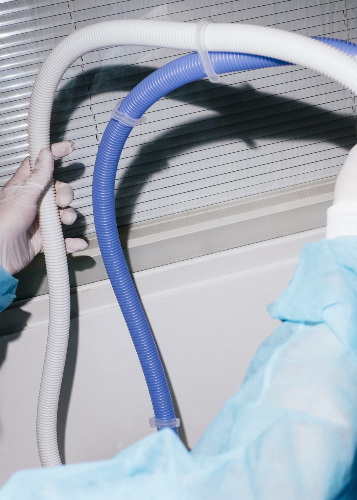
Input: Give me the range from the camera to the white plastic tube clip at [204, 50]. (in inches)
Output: 21.8 inches
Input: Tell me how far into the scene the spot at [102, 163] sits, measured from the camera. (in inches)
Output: 26.0 inches
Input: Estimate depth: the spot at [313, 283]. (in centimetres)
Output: 50.2 centimetres
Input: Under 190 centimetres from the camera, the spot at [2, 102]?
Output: yes
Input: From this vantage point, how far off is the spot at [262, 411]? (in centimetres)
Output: 45.3 centimetres
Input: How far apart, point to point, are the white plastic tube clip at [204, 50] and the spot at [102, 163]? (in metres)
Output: 0.189 metres
